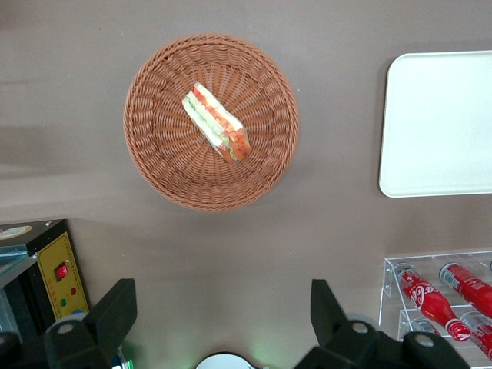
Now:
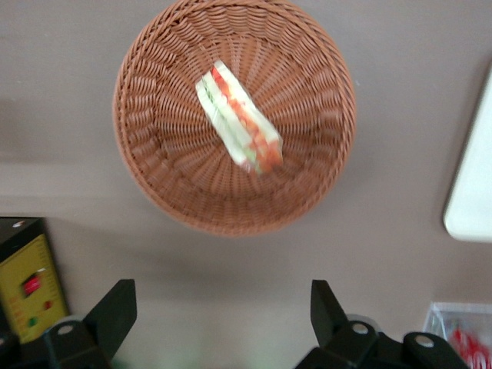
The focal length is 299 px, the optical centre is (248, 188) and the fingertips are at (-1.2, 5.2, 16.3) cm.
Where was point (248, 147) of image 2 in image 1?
[223, 135]
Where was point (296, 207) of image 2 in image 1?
[265, 182]
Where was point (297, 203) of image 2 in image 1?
[265, 179]
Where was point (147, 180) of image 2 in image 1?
[151, 173]
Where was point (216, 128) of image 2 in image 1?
[199, 127]
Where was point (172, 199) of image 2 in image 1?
[171, 187]
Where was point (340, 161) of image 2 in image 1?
[291, 144]
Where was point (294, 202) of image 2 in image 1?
[263, 179]
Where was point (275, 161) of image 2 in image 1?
[245, 149]
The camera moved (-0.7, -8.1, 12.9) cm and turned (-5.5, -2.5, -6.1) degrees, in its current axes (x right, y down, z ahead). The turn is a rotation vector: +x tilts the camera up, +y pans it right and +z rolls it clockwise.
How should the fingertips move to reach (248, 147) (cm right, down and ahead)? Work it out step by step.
Match in image 1: (223, 135)
Lens distortion: small
With the camera's turn undone = (223, 135) rotated by (5.5, 2.5, 6.1) degrees = (243, 103)
Shift in y = 103 - 147 = -44 px
Pixels from centre = 103 - 188 = -85 px
Depth = (focal length * move down - pixels from centre * move ahead) / shift = (299 * (-8.1) - (-85) * 12.9) / (-44) = (-2421.9 - (-1096.5)) / (-44) = -1325.4 / (-44) = 30.1 cm
Right of the camera = (x - centre x) * depth / focal length = (248 - 248) * 30.1 / 299 = 0.0 cm
Down from the camera = (y - centre y) * depth / focal length = (147 - 188) * 30.1 / 299 = -4.1 cm
Offset = (right, down, depth) - fingertips = (0.0, -4.1, 30.1) - (-1.2, 5.2, 16.3) = (1.2, -9.3, 13.8) cm
Would the fingertips close on that exact spot? no
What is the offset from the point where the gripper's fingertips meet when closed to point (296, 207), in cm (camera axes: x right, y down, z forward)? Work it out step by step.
Match in image 1: (265, 182)
Lens distortion: small
With the camera's turn undone = (265, 182) rotated by (5.5, 2.5, 6.1) degrees = (280, 156)
Shift in y = 156 - 207 = -51 px
Pixels from centre = 156 - 188 = -32 px
Depth = (focal length * move down - pixels from centre * move ahead) / shift = (299 * (-8.1) - (-32) * 12.9) / (-51) = (-2421.9 - (-412.8)) / (-51) = -2009.1 / (-51) = 39.4 cm
Right of the camera = (x - centre x) * depth / focal length = (296 - 248) * 39.4 / 299 = 6.3 cm
Down from the camera = (y - centre y) * depth / focal length = (207 - 188) * 39.4 / 299 = 2.5 cm
Offset = (right, down, depth) - fingertips = (6.3, 2.5, 39.4) - (-1.2, 5.2, 16.3) = (7.5, -2.7, 23.1) cm
Would the fingertips close on that exact spot? no
